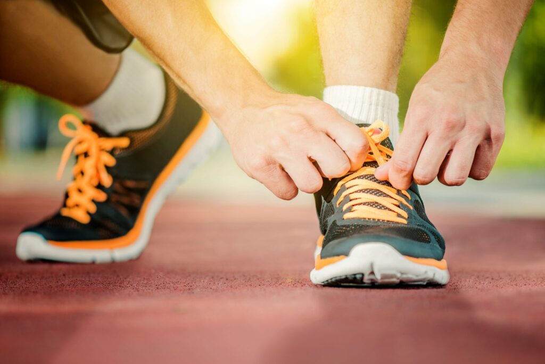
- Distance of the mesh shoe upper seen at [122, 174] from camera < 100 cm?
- Yes.
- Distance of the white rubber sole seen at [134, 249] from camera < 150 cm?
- Yes.
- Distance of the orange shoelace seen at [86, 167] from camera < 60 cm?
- No.
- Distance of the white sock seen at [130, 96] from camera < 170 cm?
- Yes.
